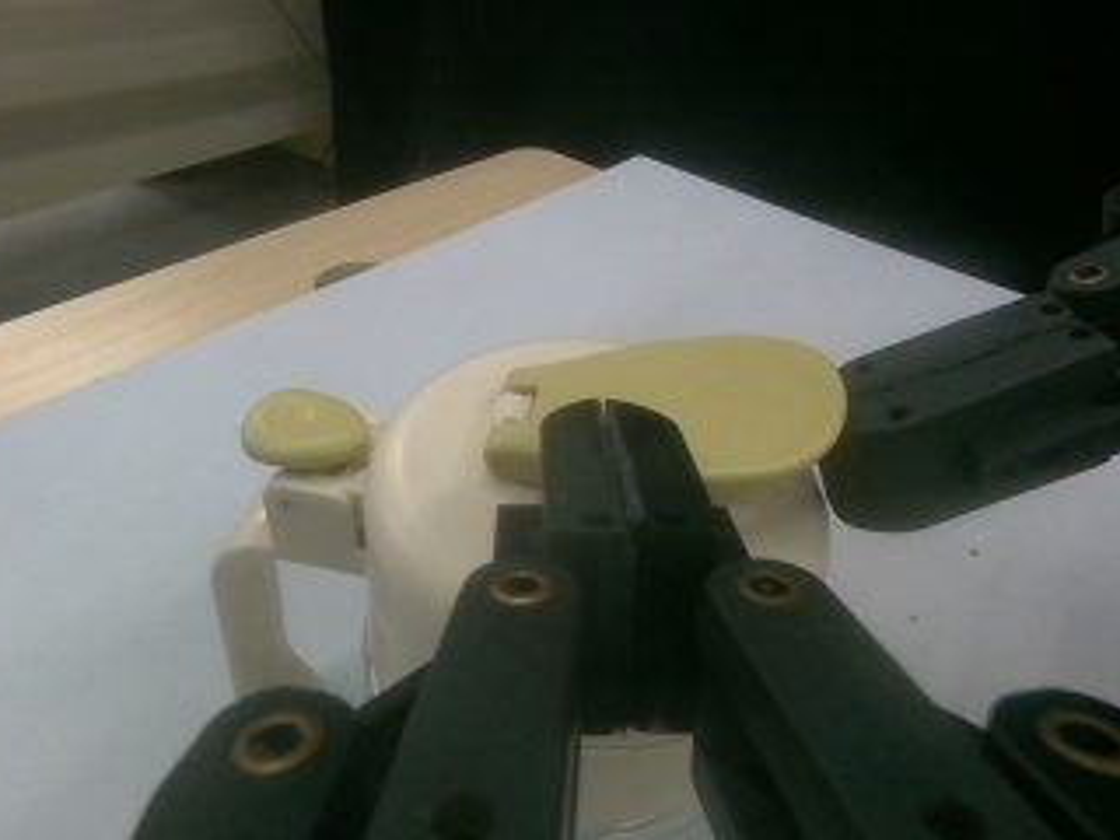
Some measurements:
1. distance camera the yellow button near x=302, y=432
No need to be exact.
13 cm
